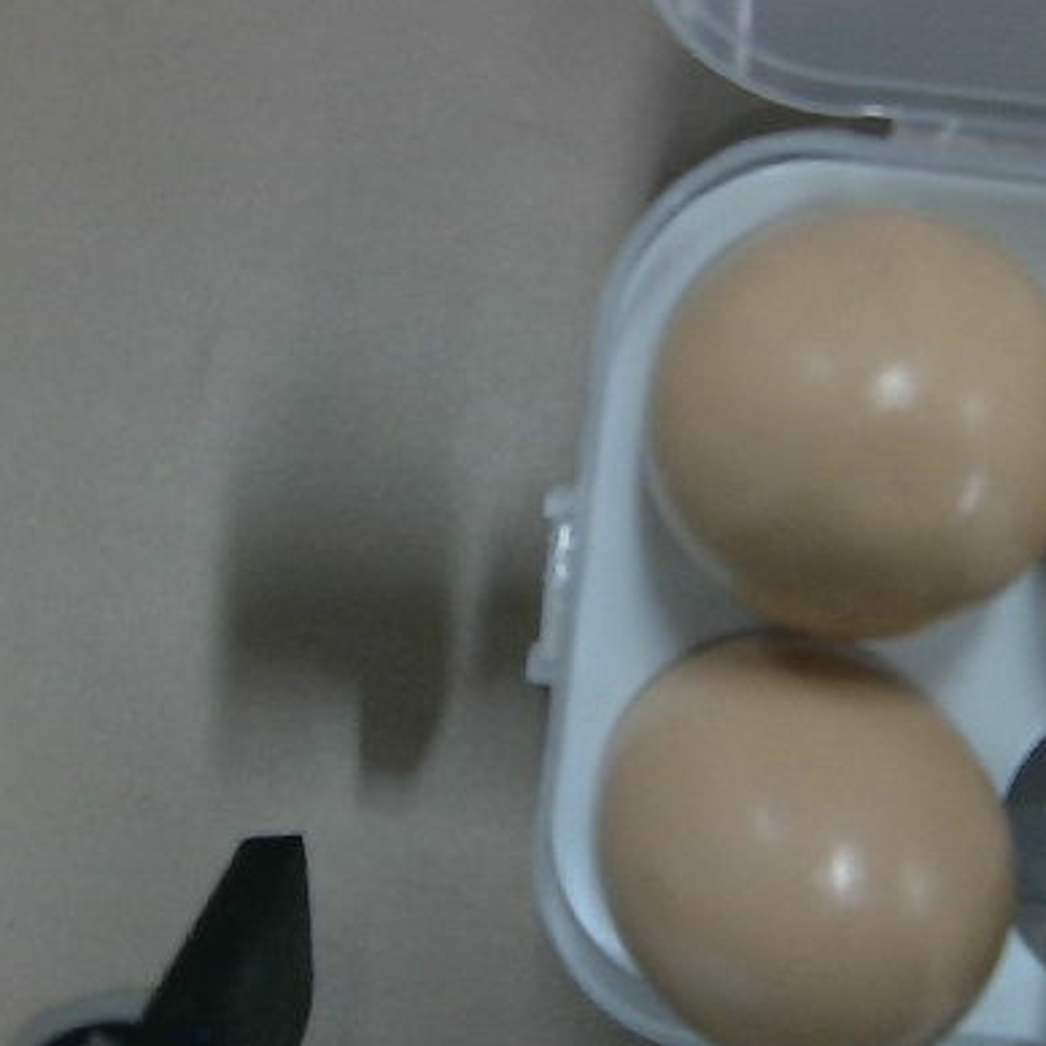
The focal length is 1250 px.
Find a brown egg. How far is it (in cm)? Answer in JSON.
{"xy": [807, 855], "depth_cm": 11.1}
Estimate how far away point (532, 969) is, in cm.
18.0
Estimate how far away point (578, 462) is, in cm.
16.8
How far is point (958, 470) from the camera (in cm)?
10.1
